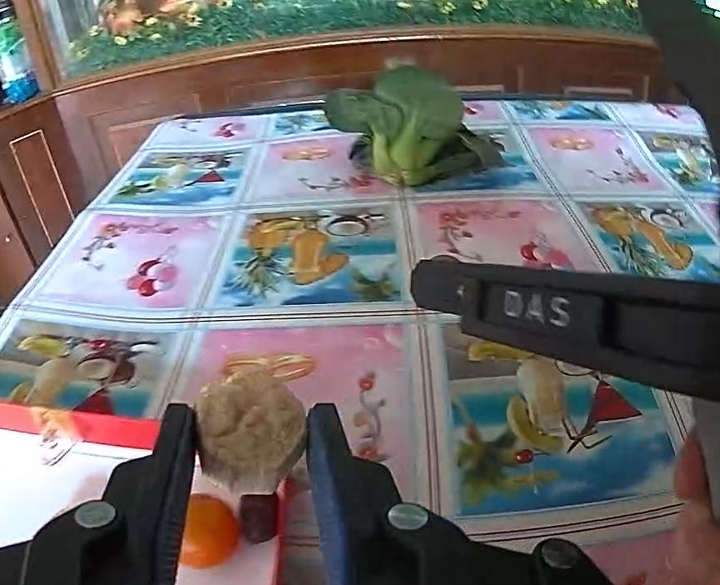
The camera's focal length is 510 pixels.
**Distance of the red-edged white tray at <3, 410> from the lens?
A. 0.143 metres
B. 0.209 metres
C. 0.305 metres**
B.

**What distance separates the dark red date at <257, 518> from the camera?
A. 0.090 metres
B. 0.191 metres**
B.

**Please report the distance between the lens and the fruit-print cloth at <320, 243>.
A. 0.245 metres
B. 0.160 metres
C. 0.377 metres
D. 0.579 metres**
C.

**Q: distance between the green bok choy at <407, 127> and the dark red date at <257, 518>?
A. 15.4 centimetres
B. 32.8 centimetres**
B.

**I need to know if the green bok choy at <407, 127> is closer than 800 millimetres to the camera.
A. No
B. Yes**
B.

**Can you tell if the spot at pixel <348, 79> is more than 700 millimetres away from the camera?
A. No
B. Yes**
B.

